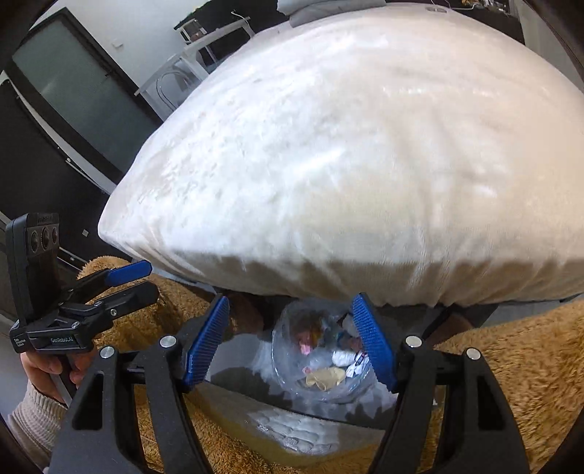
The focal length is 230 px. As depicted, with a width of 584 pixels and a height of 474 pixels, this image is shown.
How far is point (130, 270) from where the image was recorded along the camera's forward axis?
7.87 inches

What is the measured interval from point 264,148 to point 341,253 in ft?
0.573

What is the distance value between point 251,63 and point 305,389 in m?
0.930

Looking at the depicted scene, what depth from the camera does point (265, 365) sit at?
62.0cm

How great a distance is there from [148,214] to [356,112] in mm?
375

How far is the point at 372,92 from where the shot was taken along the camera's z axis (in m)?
0.233

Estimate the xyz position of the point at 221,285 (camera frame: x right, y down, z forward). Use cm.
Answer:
(-11.6, 7.5, 36.6)

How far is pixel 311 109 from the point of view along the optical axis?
9.94 inches

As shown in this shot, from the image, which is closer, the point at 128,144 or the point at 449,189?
the point at 449,189

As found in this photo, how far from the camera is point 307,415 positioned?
1.608 ft

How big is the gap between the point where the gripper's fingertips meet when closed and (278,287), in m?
0.163

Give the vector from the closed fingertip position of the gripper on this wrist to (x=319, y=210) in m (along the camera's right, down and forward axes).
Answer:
(0.026, -0.065, 0.071)

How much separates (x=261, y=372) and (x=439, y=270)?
0.632m

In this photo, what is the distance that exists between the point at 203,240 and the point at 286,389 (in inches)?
14.76

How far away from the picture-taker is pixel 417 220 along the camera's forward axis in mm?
157

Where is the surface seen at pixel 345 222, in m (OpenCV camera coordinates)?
(0.048, -0.017, 0.186)

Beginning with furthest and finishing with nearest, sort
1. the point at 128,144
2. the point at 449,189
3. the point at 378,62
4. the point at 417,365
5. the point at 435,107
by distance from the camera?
the point at 128,144 > the point at 378,62 > the point at 435,107 > the point at 449,189 > the point at 417,365

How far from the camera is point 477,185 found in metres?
0.137

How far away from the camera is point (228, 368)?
0.662 meters

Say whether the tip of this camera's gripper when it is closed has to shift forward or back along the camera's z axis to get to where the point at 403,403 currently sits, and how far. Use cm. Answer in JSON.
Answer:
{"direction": "back", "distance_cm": 8.2}

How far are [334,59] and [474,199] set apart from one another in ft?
1.153

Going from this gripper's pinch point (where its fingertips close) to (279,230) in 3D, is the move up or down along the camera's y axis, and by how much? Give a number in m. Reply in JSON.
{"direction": "up", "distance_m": 0.047}

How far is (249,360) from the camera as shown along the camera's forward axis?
649 mm

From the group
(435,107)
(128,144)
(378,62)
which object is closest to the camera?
(435,107)

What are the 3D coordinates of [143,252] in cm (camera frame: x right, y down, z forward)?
(-27.7, 1.9, 36.2)

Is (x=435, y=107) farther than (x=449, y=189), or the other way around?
(x=435, y=107)

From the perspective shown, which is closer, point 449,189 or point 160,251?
point 449,189
